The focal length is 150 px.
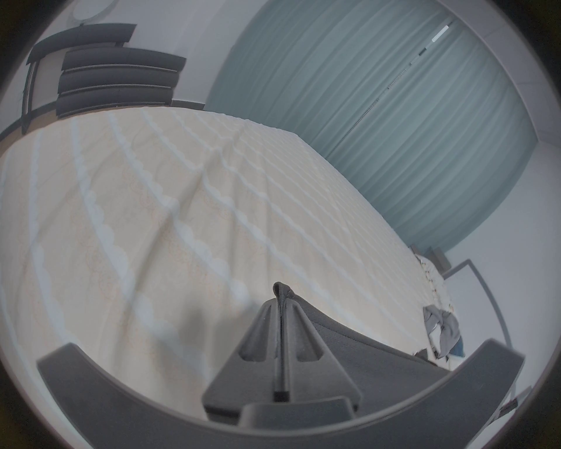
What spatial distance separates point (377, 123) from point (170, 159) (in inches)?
58.63

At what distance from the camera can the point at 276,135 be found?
66.6 centimetres

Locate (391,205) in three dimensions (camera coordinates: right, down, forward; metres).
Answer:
(1.091, -0.187, 1.258)

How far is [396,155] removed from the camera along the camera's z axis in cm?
104.7

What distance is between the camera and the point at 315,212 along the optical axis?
0.349 meters

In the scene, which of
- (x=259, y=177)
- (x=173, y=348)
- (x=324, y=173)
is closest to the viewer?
(x=173, y=348)

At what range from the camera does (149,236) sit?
0.117 m

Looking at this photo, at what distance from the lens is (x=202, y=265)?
0.136 m

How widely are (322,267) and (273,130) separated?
2.402 feet

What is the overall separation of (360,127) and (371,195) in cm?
63.1

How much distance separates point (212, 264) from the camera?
0.468 ft

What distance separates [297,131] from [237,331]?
1545mm

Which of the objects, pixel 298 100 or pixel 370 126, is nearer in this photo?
pixel 370 126

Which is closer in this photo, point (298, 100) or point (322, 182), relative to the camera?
point (322, 182)

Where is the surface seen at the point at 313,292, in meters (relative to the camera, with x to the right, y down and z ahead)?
(0.046, 0.093, 0.194)

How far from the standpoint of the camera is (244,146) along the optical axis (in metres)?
0.367

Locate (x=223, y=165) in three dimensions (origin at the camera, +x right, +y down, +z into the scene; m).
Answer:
(-0.103, -0.108, 0.258)

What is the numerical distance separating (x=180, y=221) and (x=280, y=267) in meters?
0.131

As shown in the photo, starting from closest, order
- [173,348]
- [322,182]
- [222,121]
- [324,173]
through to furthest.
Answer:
[173,348] < [222,121] < [322,182] < [324,173]

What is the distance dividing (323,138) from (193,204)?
1.399 metres

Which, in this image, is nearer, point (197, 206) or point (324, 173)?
point (197, 206)

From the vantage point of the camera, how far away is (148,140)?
186 millimetres

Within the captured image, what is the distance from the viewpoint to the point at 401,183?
113.2 centimetres
